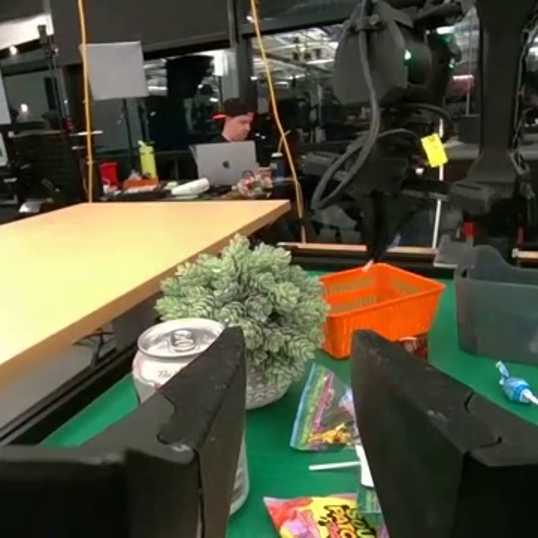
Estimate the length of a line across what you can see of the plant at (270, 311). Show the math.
Actual size ≈ 13.3 cm
Endpoints: (187, 263), (321, 341)
Size in pixels = √((321 − 187)² + (341 − 263)²) = 155 px
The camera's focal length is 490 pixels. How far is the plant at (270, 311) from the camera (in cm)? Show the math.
Distance from the camera = focal length × actual size / size in pixels = 490 × 13.3 / 155 = 42.0 cm
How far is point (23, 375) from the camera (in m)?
0.548
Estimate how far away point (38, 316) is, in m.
0.644
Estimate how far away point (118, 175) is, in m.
2.958
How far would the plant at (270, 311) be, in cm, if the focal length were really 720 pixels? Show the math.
Distance from the camera = focal length × actual size / size in pixels = 720 × 13.3 / 155 = 61.8 cm
